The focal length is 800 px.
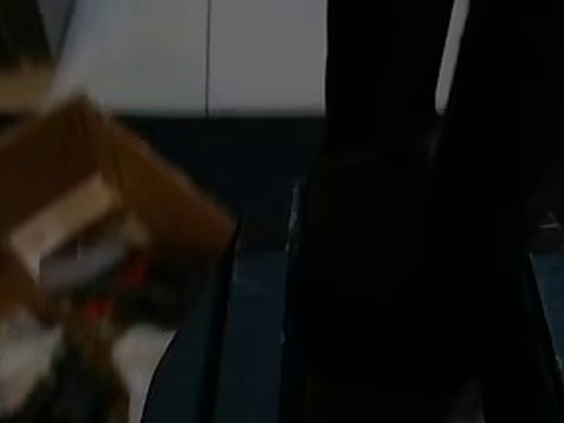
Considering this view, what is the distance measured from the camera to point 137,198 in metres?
0.88

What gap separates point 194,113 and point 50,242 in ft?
0.92

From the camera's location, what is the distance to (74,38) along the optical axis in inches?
44.60

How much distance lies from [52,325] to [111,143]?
195 mm

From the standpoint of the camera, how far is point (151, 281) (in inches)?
33.00

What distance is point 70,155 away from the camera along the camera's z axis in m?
0.86

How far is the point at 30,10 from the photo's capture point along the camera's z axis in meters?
0.98

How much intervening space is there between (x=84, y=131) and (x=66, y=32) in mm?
344

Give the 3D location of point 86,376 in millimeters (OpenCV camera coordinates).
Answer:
(-188, 157, 798)

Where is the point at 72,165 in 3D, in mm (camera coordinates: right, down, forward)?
(-226, -51, 870)

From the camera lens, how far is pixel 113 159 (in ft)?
2.81

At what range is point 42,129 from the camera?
2.631ft

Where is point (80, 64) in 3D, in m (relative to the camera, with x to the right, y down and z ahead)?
(-0.282, -0.206, 1.105)

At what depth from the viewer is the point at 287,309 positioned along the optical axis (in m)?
0.08

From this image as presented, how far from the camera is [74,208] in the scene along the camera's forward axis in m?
0.90
